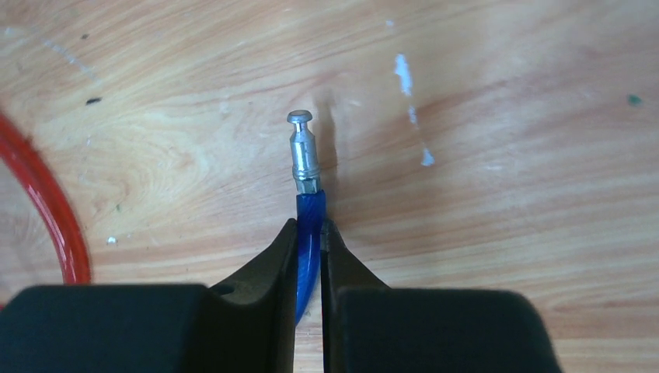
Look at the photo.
> Depth to point <478, 151>, please.
A) 26.1 inches
B) 14.9 inches
C) 8.5 inches
D) 4.9 inches
D)
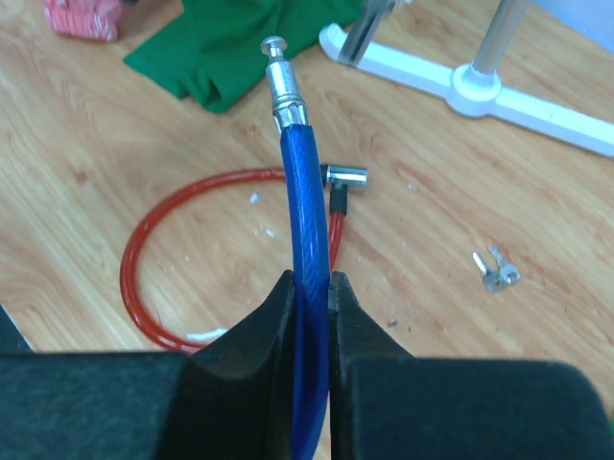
> Depth to point <240, 266>, please.
A) 28.6 inches
B) 15.0 inches
C) 103.1 inches
D) 54.3 inches
B)
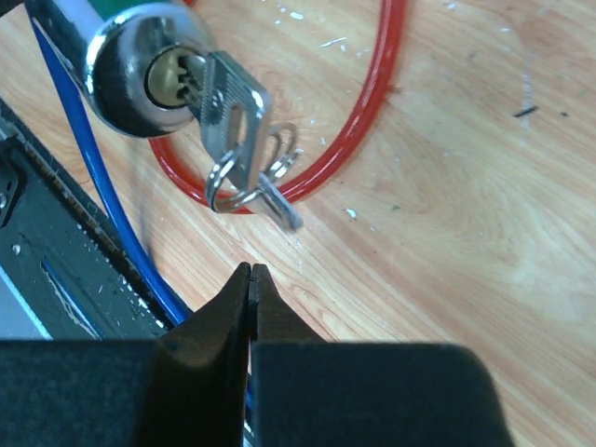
> Depth to point <390, 34>, please.
A) 5.4 inches
B) 8.4 inches
B)
